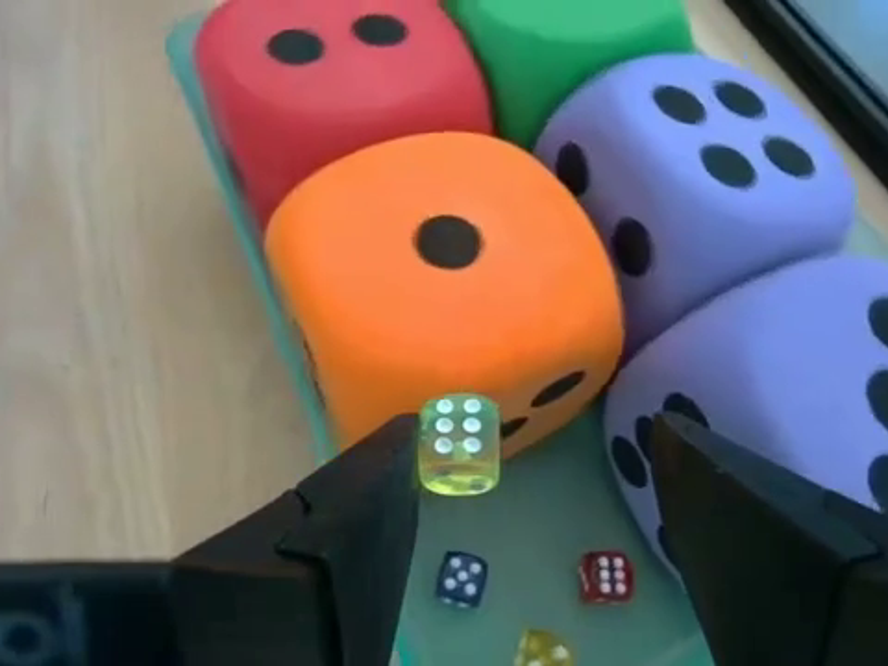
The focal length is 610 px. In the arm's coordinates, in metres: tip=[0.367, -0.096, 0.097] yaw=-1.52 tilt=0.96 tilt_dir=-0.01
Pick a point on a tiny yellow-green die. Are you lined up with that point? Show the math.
Tiny yellow-green die: pixel (459, 446)
Going straight down, the gripper lands at: (486, 568)
Offset right in the picture ≈ -0.014 m
Offset up in the picture ≈ -0.001 m
Picture right, in the arm's axes = (cos(yaw), sin(yaw)) = (cos(-1.52), sin(-1.52)) = (0.051, -0.999)
Picture up, in the arm's axes = (-sin(yaw), cos(yaw)) = (0.999, 0.051)
Move = offset right × picture right + offset up × picture up = -0.014 × (0.051, -0.999) + (-0.001) × (0.999, 0.051) = (-0.002, 0.014) m
Target = tip + move = (0.367, -0.096) + (-0.002, 0.014) = (0.365, -0.082) m
Length of the move = √((-0.002)² + 0.014²) = 0.014 m
Lined up (within 0.02 m)? 0.014 < 0.02, so yes
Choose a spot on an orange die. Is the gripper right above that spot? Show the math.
Orange die: pixel (435, 278)
Going straight down, the gripper lands at: (486, 568)
Offset right in the picture ≈ -0.020 m
Offset up in the picture ≈ 0.048 m
Picture right, in the arm's axes = (cos(yaw), sin(yaw)) = (cos(-1.52), sin(-1.52)) = (0.051, -0.999)
Picture up, in the arm's axes = (-sin(yaw), cos(yaw)) = (0.999, 0.051)
Move = offset right × picture right + offset up × picture up = -0.020 × (0.051, -0.999) + 0.048 × (0.999, 0.051) = (0.047, 0.022) m
Target = tip + move = (0.367, -0.096) + (0.047, 0.022) = (0.414, -0.074) m
Length of the move = √(0.047² + 0.022²) = 0.052 m
Lined up (within 0.02 m)? 0.052 ≥ 0.02, so no
